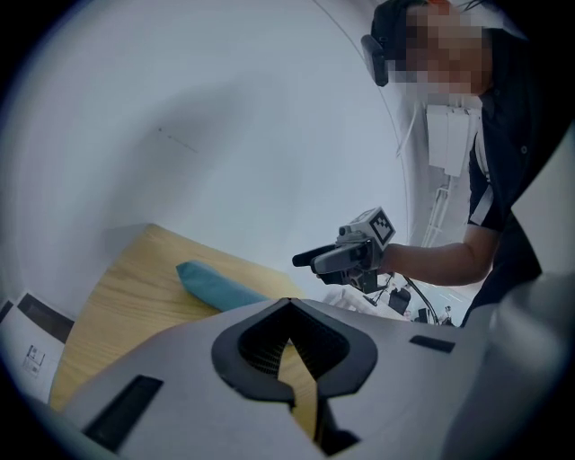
The umbrella @ [216, 286] is how far from the camera (cm)? No need to be exact.
20 centimetres.
Measure how far the point at [233, 237] and the umbrella @ [216, 286] are from each other. Measure in cm. No need to be exact.
Straight line: 28 centimetres.
How much is the distance from the point at [258, 276] to the point at [184, 315] (cm)? No need to be exact.
About 30 centimetres apart.
What's the range from the camera to the point at [367, 215] (cm)? No need to be exact.
The camera is 24 centimetres from the point at [367, 215].
Let me know the depth of the point at [171, 264]. Measure in cm. No need to be exact.
Roughly 24 centimetres.
Depth of the point at [393, 302] from the viewer (cm)? No need to be exact.
Depth: 165 centimetres.
Tell which is farther away: the point at [184, 315] or the point at [306, 110].
Farther: the point at [306, 110]
